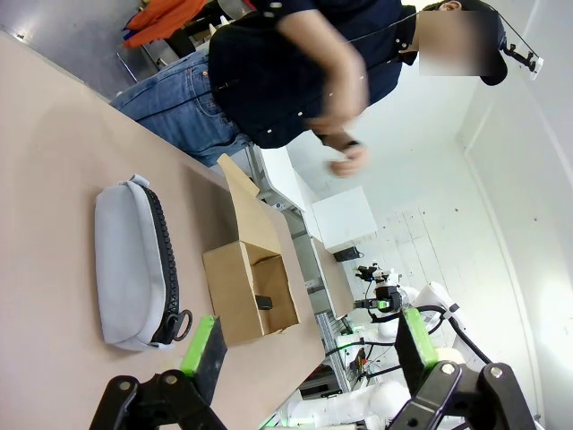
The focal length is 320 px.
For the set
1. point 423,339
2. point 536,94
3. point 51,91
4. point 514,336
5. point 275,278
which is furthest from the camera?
point 514,336

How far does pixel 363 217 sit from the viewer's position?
7.689 ft

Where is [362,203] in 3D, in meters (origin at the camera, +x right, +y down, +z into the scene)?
(0.553, -0.120, 2.352)

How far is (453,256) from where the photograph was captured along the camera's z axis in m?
3.12

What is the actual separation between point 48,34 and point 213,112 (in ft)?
4.52

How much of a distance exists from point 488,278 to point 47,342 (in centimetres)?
365.7

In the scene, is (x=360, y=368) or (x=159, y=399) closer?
(x=159, y=399)

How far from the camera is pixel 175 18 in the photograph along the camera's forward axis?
5.403ft

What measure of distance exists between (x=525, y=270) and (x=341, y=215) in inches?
81.54

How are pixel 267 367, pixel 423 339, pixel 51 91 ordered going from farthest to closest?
pixel 267 367
pixel 51 91
pixel 423 339

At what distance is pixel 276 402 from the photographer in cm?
65.9

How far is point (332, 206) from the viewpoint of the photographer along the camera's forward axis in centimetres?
242.1

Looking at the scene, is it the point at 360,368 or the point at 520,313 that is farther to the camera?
the point at 520,313

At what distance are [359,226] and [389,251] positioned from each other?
1.14m

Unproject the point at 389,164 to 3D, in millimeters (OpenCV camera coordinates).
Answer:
(1131, -618, 3453)

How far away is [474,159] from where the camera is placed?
308.8cm

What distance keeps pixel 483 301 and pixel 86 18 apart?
4.25 metres

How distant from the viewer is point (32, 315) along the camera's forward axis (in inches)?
9.50

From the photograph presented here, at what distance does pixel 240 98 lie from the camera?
2.298 ft

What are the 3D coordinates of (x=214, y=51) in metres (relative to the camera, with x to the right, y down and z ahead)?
(-0.161, -0.373, 0.642)

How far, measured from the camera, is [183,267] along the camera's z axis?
54.2 centimetres

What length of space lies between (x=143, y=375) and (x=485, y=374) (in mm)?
398

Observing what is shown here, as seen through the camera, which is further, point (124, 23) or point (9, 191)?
point (124, 23)
